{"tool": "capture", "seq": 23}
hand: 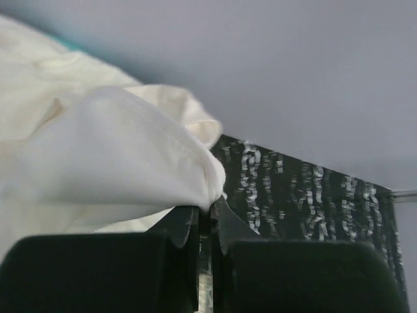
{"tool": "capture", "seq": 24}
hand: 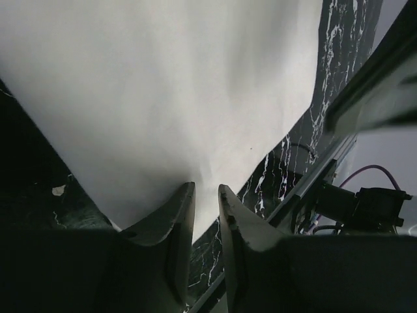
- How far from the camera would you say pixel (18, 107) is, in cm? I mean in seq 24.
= 10.0
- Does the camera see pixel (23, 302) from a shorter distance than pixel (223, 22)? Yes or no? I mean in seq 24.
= Yes.
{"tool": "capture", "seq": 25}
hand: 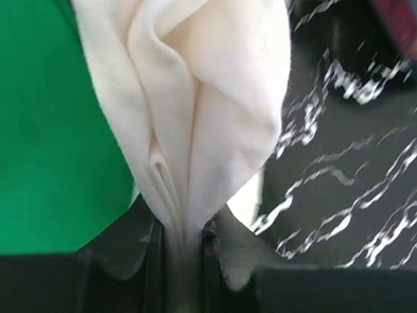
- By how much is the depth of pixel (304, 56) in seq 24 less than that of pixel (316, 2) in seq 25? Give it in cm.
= 11.0
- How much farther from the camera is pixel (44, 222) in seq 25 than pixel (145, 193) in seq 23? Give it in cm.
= 13.5
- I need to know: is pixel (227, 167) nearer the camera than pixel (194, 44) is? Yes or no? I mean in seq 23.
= No.
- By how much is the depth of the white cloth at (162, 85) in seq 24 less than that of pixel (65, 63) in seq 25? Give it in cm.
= 13.1
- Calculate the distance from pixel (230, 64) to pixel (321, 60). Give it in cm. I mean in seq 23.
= 9.6
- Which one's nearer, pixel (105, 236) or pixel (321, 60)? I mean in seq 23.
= pixel (105, 236)
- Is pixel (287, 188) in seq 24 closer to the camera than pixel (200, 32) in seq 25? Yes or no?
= No.
